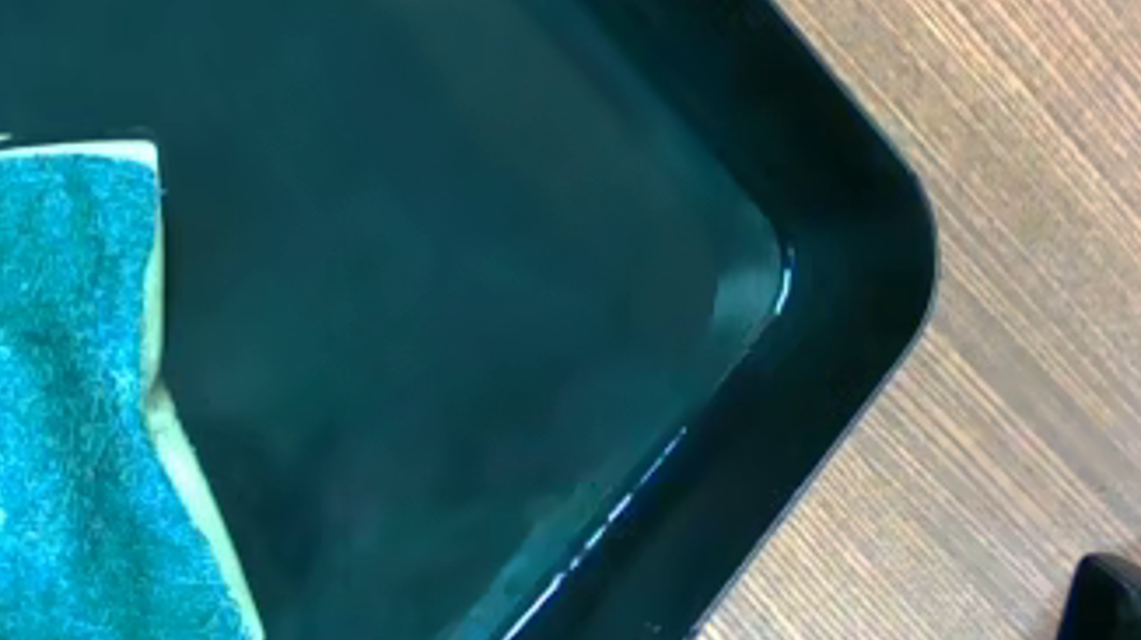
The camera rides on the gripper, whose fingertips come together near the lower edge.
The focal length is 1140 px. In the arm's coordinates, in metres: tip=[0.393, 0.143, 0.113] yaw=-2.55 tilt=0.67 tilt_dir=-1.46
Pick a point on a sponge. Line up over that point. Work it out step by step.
Sponge: pixel (36, 428)
Where the gripper would land: (255, 479)
Gap right in the image ≈ -0.037 m
Gap up in the image ≈ 0.011 m
Image right, in the arm's axes = (cos(yaw), sin(yaw)) = (cos(-2.55), sin(-2.55)) = (-0.830, -0.558)
Image up, in the arm's axes = (-sin(yaw), cos(yaw)) = (0.558, -0.830)
Move = gap right × image right + gap up × image up = -0.037 × (-0.830, -0.558) + 0.011 × (0.558, -0.830) = (0.037, 0.012) m
Goal = tip + move = (0.393, 0.143) + (0.037, 0.012) = (0.430, 0.155) m
Distance to move = √(0.037² + 0.012²) = 0.039 m
Lined up before moving (within 0.02 m)? 0.039 ≥ 0.02, so no
